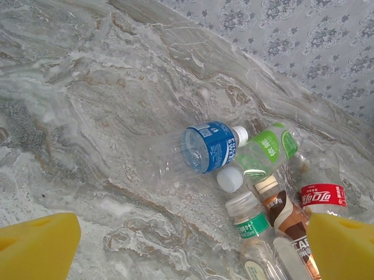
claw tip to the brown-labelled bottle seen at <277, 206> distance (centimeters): 26
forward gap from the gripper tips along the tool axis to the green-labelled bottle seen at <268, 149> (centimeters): 22
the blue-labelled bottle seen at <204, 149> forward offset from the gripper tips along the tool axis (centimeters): 17
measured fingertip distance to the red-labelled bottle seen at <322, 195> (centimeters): 32
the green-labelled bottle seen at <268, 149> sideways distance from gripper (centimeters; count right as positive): 11
